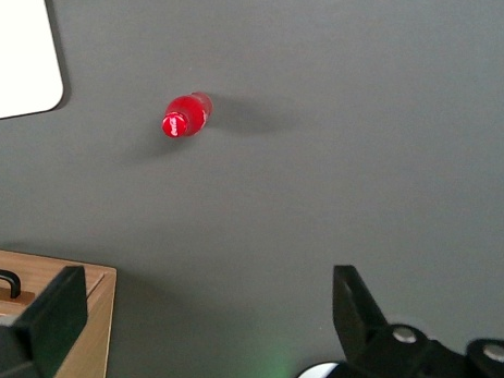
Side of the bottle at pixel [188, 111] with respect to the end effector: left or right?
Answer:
That's left.
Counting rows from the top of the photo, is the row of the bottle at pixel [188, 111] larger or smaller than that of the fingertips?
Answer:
The row number is smaller for the bottle at pixel [188, 111].
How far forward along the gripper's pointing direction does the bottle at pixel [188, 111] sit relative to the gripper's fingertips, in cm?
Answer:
Around 36.0 centimeters forward.
